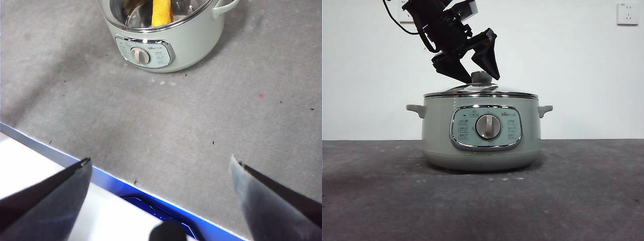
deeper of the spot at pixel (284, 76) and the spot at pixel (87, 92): spot at pixel (87, 92)
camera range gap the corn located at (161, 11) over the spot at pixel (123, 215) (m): 0.07
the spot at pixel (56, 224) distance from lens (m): 0.09
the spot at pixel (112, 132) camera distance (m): 0.47
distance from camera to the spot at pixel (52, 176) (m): 0.10
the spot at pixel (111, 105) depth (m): 0.50
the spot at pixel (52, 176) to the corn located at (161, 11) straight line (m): 0.45
